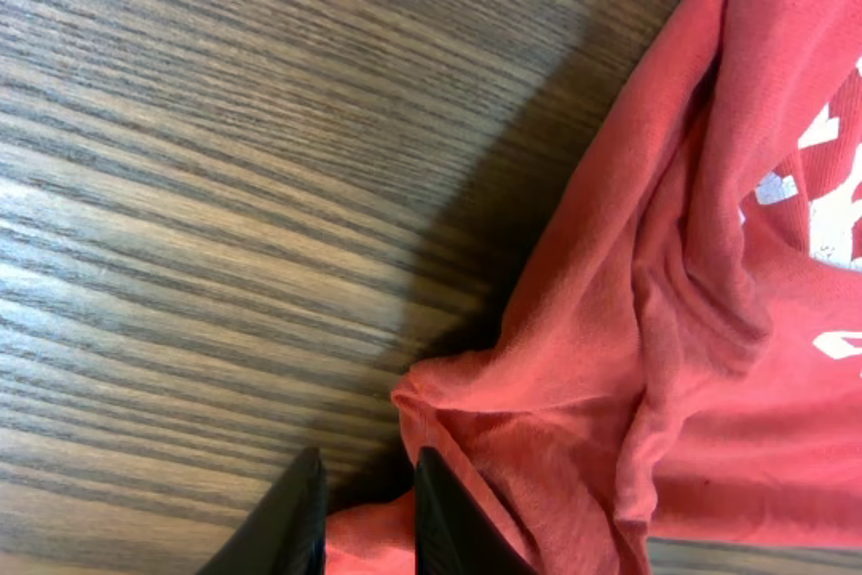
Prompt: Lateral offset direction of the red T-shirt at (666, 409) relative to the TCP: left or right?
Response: right

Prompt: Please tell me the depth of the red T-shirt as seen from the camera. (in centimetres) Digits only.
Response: 14.6

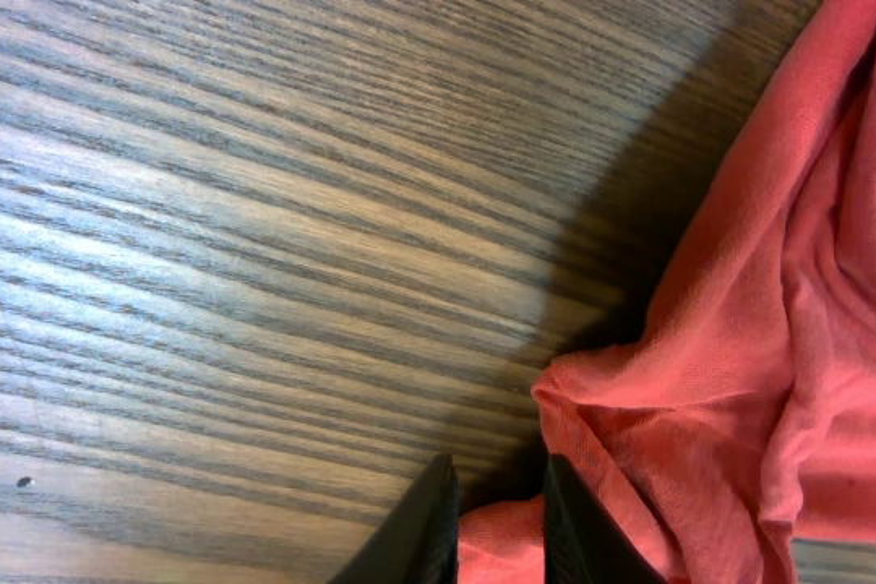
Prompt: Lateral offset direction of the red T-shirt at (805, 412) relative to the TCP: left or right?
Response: right

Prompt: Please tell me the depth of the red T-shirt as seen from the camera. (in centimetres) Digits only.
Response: 14.3

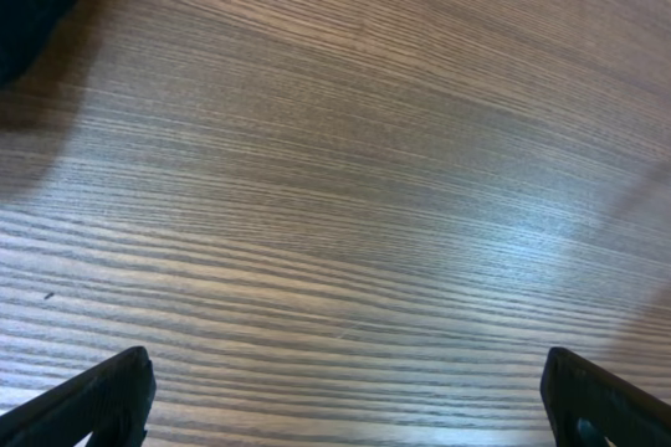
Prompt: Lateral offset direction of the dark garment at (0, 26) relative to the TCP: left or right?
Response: left

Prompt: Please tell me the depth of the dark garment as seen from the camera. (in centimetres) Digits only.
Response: 15.3

